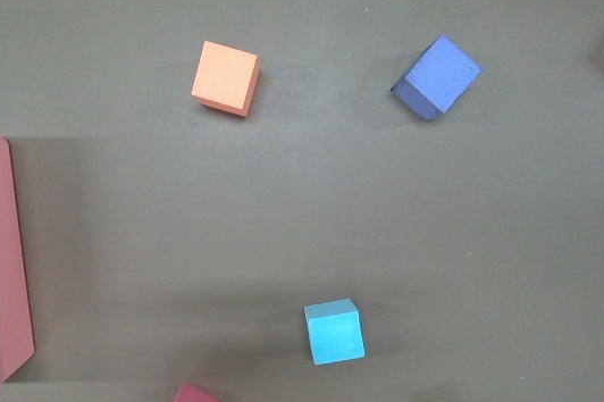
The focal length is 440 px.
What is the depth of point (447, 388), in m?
0.594
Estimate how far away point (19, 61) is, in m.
0.553
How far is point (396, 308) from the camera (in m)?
0.579
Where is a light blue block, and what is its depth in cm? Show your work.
Location: (334, 326)
Edges: (329, 303), (339, 360)
Size in the image = √((339 - 329)² + (360 - 303)²) = 58 px
Real size ≈ 7.2 cm
Depth = focal length · real size / size in the image = 440 · 7.2 / 58 = 54.6 cm
